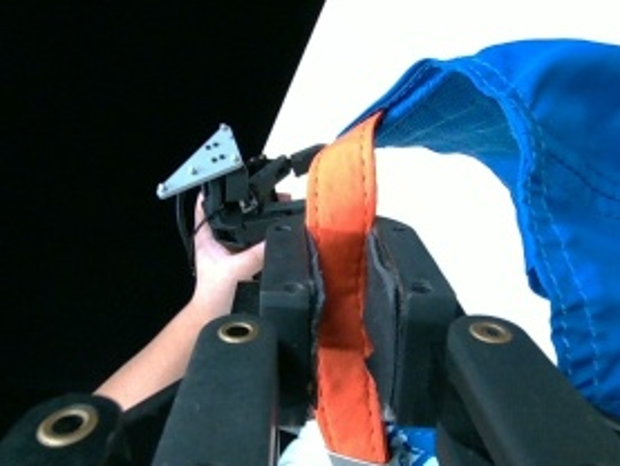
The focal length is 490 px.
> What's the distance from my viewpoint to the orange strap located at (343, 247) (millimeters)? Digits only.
111
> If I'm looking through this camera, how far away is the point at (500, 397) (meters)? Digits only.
0.058
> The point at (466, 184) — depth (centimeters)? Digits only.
40.0
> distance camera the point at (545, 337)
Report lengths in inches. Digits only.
12.9
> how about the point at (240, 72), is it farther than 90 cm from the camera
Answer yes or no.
yes
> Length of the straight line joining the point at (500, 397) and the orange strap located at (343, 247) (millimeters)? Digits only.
58
